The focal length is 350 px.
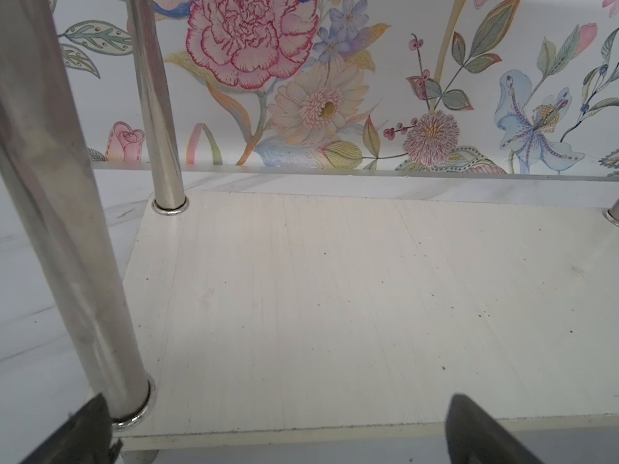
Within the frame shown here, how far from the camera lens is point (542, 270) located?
0.317 m

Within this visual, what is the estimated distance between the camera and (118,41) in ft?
1.278

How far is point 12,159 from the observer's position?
8.6cm

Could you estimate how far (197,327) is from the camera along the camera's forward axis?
0.223 metres

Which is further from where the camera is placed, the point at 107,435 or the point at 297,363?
the point at 297,363

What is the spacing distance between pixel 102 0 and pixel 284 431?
435mm

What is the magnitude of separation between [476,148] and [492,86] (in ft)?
0.308

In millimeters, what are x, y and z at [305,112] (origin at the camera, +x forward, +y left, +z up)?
(493, 8, 158)

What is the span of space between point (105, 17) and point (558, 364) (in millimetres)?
514

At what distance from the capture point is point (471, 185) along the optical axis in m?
0.539

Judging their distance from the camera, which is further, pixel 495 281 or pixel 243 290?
pixel 495 281

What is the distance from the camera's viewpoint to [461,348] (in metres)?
0.246

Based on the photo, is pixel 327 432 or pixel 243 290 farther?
pixel 243 290

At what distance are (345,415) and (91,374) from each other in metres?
0.131

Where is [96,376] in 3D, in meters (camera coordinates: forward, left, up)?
(0.154, 0.097, -0.061)

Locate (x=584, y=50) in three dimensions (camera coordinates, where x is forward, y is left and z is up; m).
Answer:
(0.529, -0.388, 0.243)

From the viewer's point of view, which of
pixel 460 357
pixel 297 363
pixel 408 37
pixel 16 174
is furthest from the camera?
pixel 408 37

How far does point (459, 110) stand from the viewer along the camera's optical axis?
21.63 inches

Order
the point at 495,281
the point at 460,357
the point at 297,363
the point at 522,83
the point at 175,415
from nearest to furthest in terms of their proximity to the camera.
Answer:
the point at 175,415
the point at 297,363
the point at 460,357
the point at 495,281
the point at 522,83

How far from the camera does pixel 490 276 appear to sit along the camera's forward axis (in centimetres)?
30.0

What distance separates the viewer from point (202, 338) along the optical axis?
0.219 metres

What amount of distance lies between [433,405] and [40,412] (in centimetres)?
25.4

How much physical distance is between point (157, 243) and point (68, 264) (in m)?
0.158
